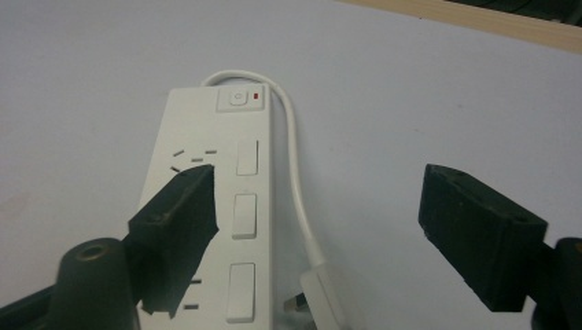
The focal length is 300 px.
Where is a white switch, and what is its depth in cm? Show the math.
Pixel: (240, 285)
Endpoints: (229, 292), (254, 293)
Size in pixels = √((254 − 229)² + (293 − 292)²) = 25 px
Real size ≈ 1.3 cm
Distance from the camera = focal length × real size ÷ size in pixels = 300 × 1.3 ÷ 25 = 15.6 cm
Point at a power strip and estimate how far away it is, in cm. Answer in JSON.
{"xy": [214, 129], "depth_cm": 22.4}
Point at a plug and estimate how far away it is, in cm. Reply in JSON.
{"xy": [328, 299], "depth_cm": 14.5}
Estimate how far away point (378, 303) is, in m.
0.18
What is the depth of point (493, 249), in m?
0.07
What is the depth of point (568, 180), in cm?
21.7
